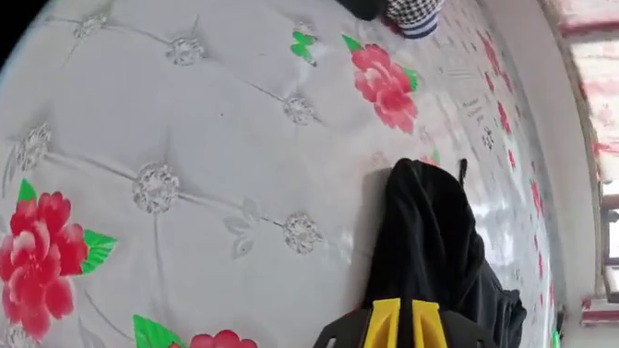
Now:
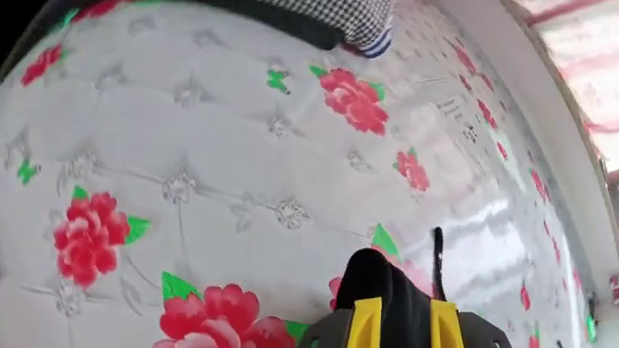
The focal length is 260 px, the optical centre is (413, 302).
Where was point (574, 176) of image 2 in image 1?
[569, 193]
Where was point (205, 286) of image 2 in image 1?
[191, 334]
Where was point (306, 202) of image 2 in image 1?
[320, 217]
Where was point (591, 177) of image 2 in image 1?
[587, 197]
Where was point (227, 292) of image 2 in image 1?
[220, 340]
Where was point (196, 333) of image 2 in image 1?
out of view
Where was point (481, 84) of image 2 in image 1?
[502, 84]
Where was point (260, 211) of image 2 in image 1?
[263, 229]
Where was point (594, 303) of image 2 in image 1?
[562, 317]
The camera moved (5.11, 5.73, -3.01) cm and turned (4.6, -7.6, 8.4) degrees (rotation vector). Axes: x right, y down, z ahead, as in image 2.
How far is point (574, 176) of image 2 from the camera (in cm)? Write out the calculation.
Match in image 1: (569, 193)
Lens distortion: too large to triangulate
Estimated depth ≈ 123.7 cm
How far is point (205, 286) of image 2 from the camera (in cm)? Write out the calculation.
Match in image 1: (191, 334)
Lens distortion: too large to triangulate
Estimated depth ≈ 15.9 cm
